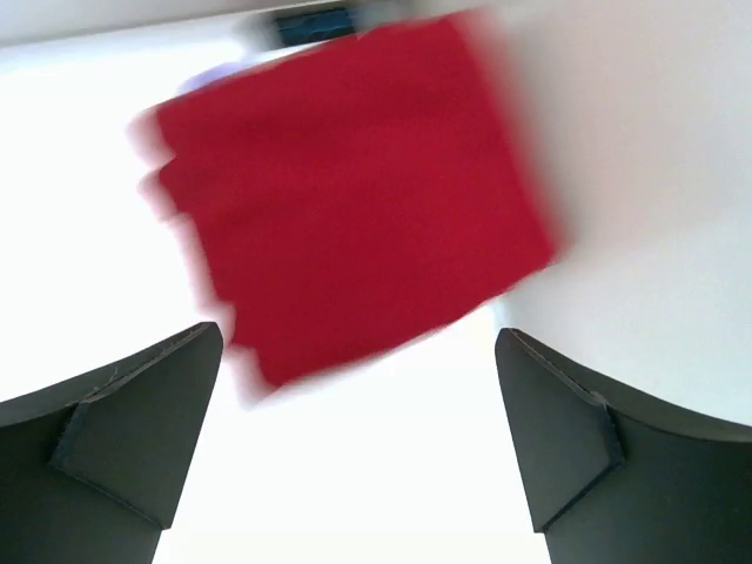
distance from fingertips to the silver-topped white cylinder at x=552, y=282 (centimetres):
Not visible.
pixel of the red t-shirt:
x=351, y=188
